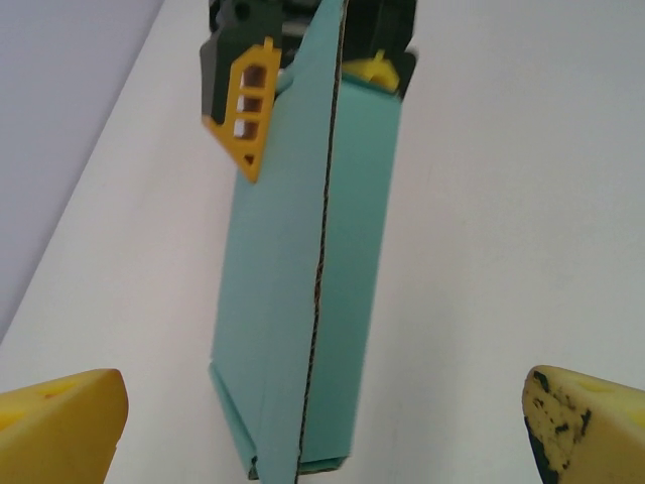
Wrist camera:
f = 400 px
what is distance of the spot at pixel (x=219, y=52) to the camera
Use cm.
14.6
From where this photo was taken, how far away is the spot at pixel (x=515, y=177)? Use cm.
27.0
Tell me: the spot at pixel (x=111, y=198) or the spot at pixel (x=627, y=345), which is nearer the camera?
spot at pixel (x=627, y=345)
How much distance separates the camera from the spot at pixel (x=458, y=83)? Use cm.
32.3
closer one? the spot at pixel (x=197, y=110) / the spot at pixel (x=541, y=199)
spot at pixel (x=541, y=199)
